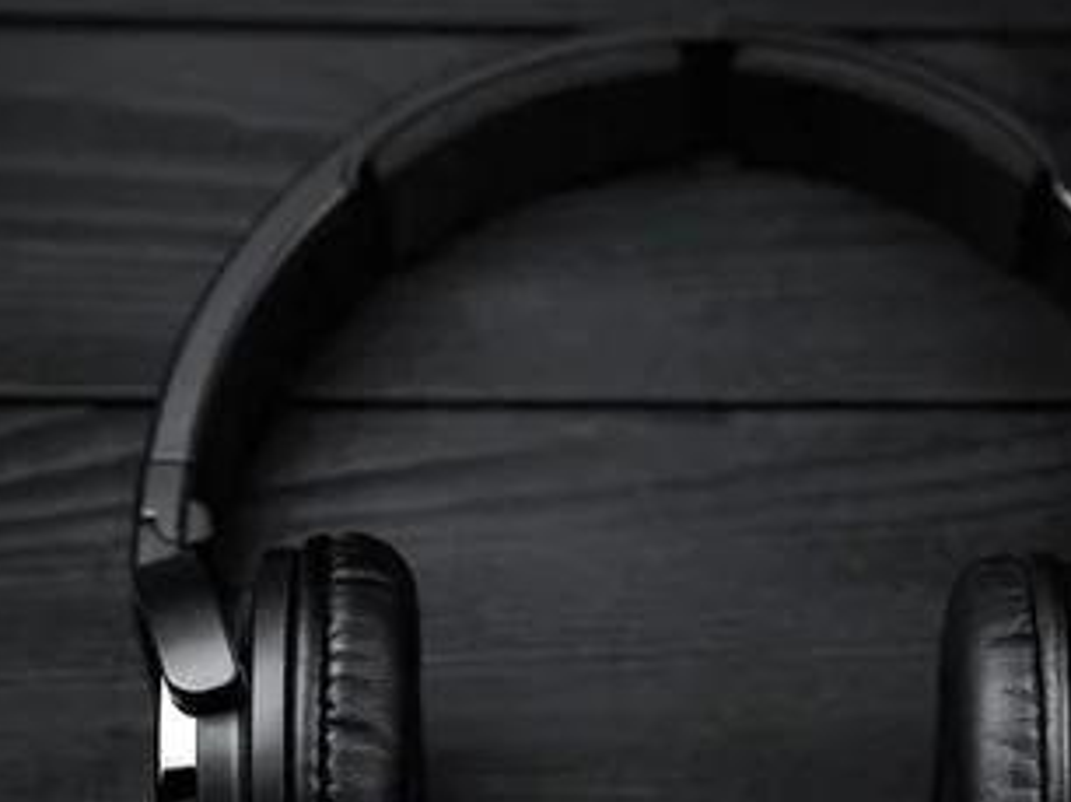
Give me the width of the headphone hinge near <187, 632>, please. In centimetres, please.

1.3 cm

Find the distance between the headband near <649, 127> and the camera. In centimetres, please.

69.2 cm

